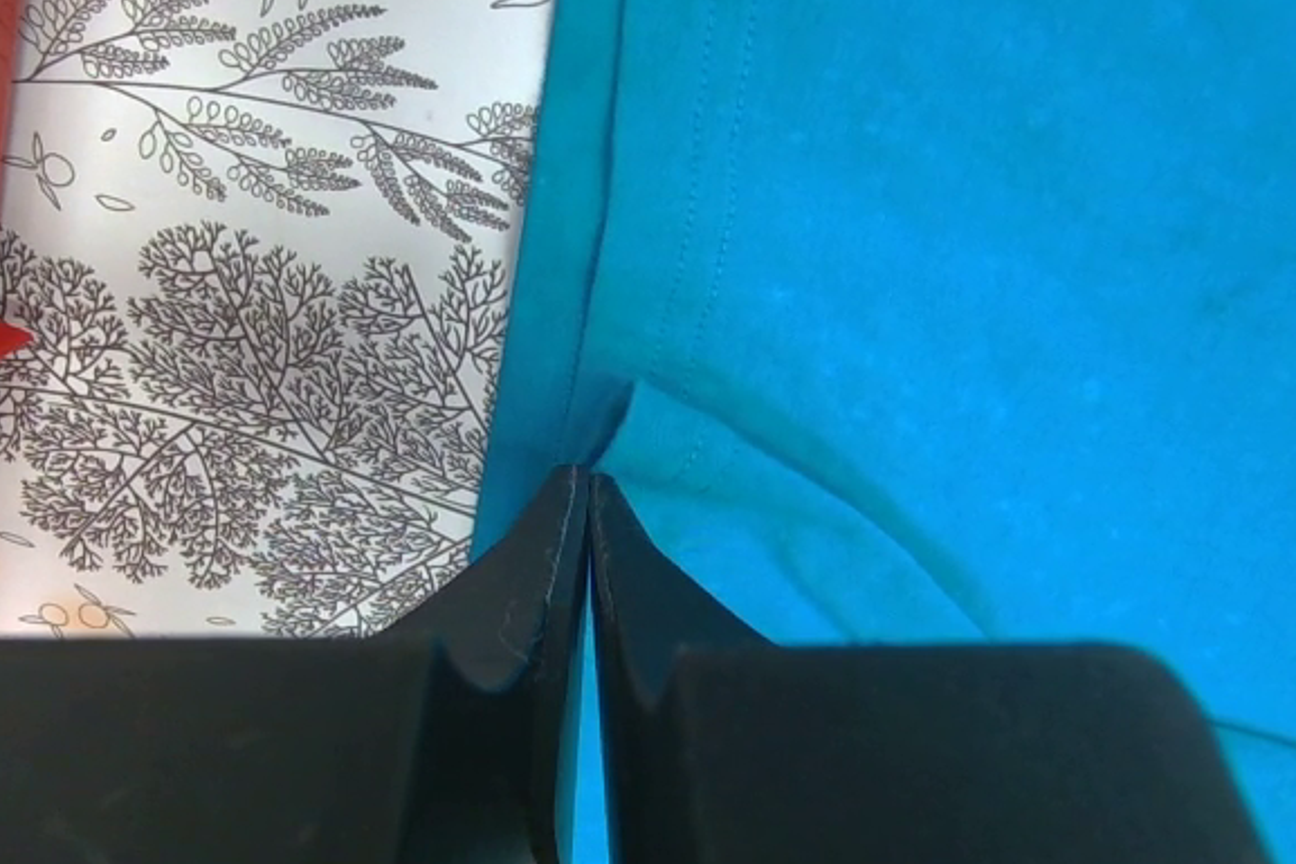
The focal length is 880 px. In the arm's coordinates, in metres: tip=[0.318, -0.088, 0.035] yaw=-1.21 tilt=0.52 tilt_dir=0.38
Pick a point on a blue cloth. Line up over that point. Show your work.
Blue cloth: pixel (919, 288)
Where the gripper would land: (585, 446)
Gap right in the picture ≈ 0.059 m
Gap up in the picture ≈ 0.031 m
Picture right, in the arm's axes = (cos(yaw), sin(yaw)) = (cos(-1.21), sin(-1.21)) = (0.353, -0.936)
Picture up, in the arm's axes = (-sin(yaw), cos(yaw)) = (0.936, 0.353)
Move = gap right × picture right + gap up × picture up = 0.059 × (0.353, -0.936) + 0.031 × (0.936, 0.353) = (0.050, -0.044) m
Goal = tip + move = (0.318, -0.088) + (0.050, -0.044) = (0.368, -0.132) m
Distance to move = √(0.050² + (-0.044)²) = 0.067 m
Already lined up (within 0.02 m)? 0.067 ≥ 0.02, so no
